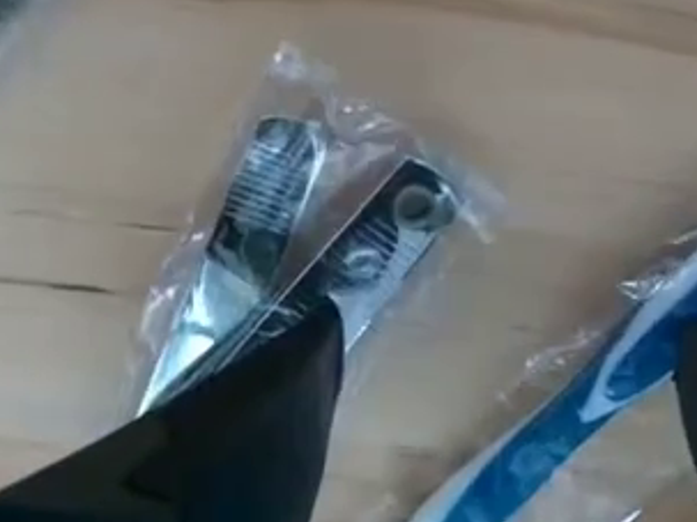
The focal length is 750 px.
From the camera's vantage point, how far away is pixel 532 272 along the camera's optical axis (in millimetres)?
109

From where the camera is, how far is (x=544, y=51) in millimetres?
94

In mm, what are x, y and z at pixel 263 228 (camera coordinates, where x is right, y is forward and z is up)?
(-11, 106, 5)

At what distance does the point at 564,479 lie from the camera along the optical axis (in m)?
0.130

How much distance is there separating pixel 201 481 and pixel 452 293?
55 millimetres

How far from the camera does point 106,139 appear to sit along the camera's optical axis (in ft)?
0.332

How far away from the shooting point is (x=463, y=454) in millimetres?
127

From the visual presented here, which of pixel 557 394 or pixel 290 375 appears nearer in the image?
pixel 290 375

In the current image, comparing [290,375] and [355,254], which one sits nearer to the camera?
[290,375]

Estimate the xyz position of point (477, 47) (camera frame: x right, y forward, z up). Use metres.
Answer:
(0.017, 0.094, 0.028)

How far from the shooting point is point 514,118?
0.321ft

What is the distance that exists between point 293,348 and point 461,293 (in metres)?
0.029

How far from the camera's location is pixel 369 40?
0.094 metres

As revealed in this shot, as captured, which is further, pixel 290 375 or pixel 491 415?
pixel 491 415

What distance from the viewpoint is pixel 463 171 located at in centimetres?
10.1

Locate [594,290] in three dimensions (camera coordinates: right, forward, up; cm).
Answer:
(3.7, 11.0, -0.5)

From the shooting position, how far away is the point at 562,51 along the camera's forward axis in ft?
0.307

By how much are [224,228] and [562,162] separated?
4.8 centimetres

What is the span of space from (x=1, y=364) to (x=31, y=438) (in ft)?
0.047

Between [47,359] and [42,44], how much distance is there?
0.159 feet

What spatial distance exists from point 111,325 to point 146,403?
15mm
